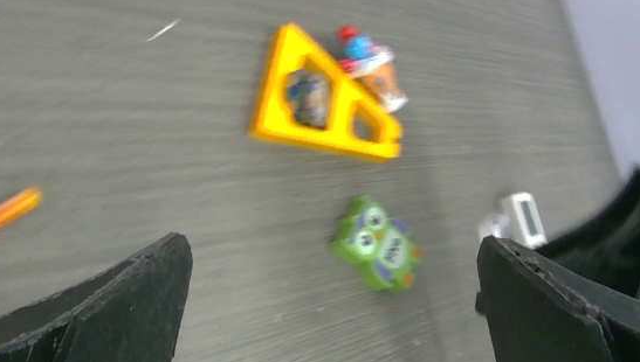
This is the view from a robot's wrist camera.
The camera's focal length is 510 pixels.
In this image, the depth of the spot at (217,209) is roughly thirteen inches.
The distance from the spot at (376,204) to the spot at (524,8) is nineteen inches.
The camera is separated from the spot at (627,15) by twenty-nine inches.
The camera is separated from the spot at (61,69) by twelve inches.
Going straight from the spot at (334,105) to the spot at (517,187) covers ten inches.
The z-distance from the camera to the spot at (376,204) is fifteen inches.
